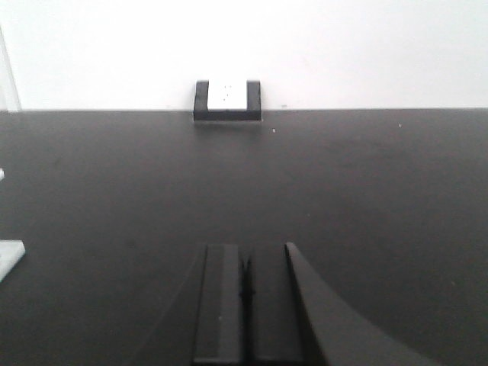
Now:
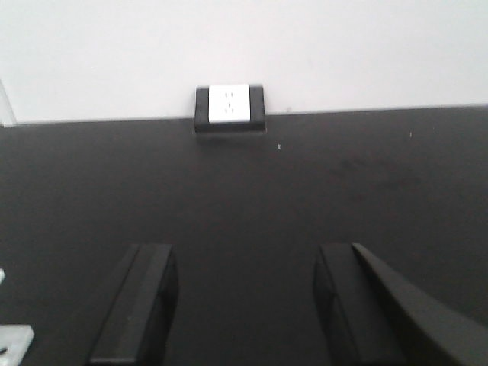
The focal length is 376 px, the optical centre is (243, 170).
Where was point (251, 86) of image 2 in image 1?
[249, 81]
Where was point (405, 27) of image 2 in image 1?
[392, 29]
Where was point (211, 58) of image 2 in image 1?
[212, 52]
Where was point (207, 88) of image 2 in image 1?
[206, 81]
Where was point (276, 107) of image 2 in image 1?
[272, 104]
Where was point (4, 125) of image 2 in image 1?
[9, 111]
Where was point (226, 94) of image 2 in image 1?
[225, 86]
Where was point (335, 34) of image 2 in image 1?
[328, 34]
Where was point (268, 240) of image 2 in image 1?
[262, 192]
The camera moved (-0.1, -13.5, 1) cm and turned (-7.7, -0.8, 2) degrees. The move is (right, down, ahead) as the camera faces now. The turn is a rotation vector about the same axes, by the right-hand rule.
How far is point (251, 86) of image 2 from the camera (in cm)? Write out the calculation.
Same point in image 1: (249, 81)
Lens distortion: small
With the camera's turn undone = (249, 81) rotated by (7.7, 0.8, -2) degrees = (250, 25)
Parallax in y = 25 − 86 = -61 px
Pixels from centre = 25 − 170 = -145 px
Depth = (focal length × move down − pixels from centre × move ahead) ÷ parallax = (376 × (-13.5) − (-145) × 1) ÷ (-61) = (-5076 − (-145)) ÷ (-61) = -4931 ÷ (-61) = 80.8 cm
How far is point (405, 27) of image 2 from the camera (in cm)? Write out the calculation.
Same point in image 1: (392, 29)
Lens distortion: small
With the camera's turn undone = (392, 29) rotated by (7.7, 0.8, -2) degrees = (402, -39)
Parallax in y = -39 − 27 = -66 px
Pixels from centre = -39 − 170 = -209 px
Depth = (focal length × move down − pixels from centre × move ahead) ÷ parallax = (376 × (-13.5) − (-209) × 1) ÷ (-66) = (-5076 − (-209)) ÷ (-66) = -4867 ÷ (-66) = 73.7 cm
